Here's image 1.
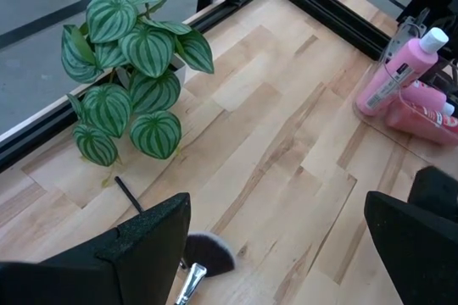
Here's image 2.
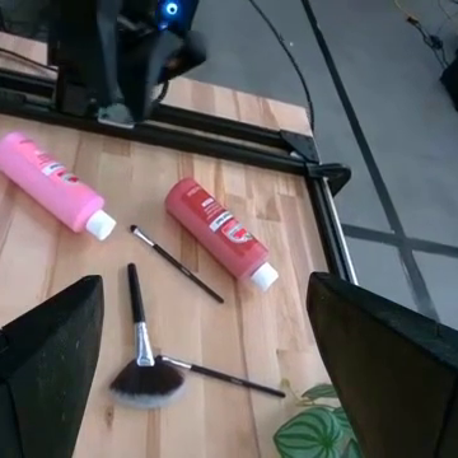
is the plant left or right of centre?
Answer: right
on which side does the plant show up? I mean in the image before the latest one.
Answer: left
